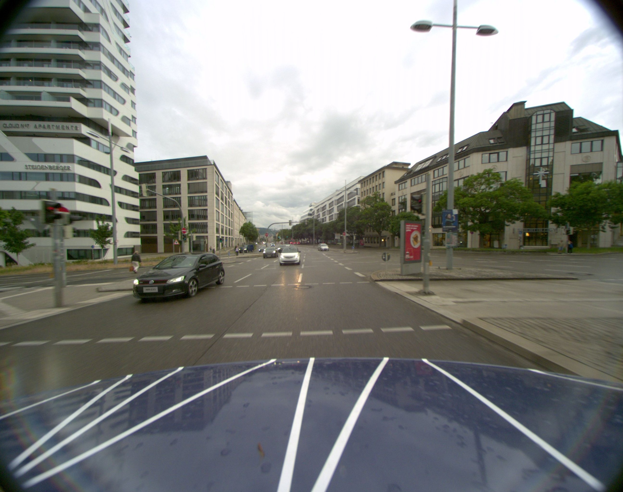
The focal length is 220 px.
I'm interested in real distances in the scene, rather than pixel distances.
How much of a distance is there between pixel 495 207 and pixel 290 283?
35457 millimetres

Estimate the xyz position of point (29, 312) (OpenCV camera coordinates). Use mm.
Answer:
(-8211, 1860, 6351)

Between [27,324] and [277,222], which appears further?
[277,222]

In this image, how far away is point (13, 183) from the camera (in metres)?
35.2

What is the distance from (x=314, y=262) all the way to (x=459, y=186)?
3133 centimetres

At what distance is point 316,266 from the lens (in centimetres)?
1728

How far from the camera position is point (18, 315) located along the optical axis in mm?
6074

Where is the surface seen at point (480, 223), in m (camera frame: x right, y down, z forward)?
(24.61, -3.73, 32.04)

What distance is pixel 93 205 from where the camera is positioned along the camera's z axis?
3902 centimetres

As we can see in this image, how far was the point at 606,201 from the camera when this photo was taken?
27.4 m

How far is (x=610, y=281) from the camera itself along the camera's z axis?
9.03 metres

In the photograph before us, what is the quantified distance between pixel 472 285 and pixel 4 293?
2080cm

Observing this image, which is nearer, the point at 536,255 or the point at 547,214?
the point at 536,255

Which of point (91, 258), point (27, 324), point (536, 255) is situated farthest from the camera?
point (91, 258)

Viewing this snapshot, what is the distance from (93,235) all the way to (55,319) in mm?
37520

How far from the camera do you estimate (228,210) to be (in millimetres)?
79061

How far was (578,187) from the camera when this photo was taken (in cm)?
2974

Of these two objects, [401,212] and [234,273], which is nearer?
[234,273]

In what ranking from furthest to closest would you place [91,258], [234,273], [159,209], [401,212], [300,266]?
[159,209] → [401,212] → [91,258] → [300,266] → [234,273]

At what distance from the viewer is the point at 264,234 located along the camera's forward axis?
4065cm

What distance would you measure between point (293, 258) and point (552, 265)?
59.6 feet

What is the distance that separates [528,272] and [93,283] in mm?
24276

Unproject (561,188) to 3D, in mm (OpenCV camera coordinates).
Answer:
(40714, -9828, 35810)
